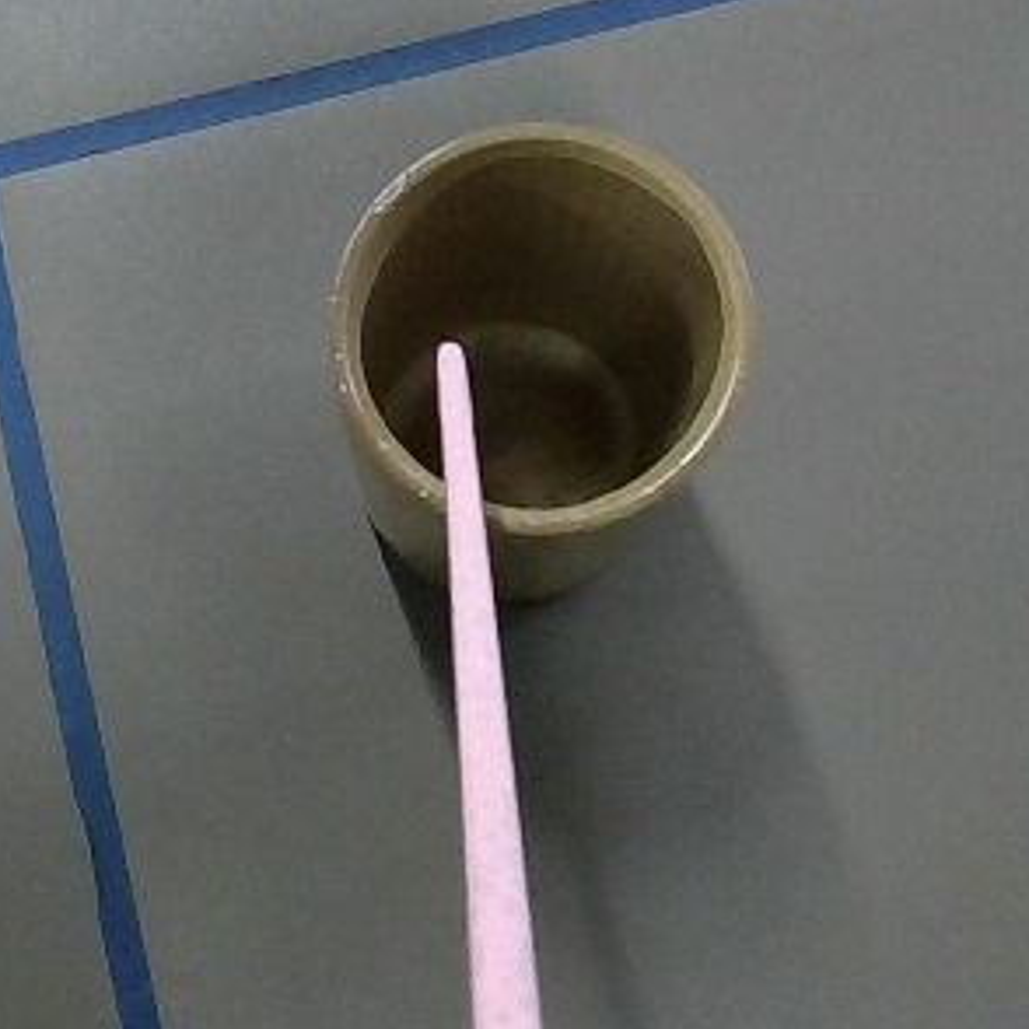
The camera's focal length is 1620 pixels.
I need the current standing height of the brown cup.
13.0 cm

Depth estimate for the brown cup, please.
40.1 cm

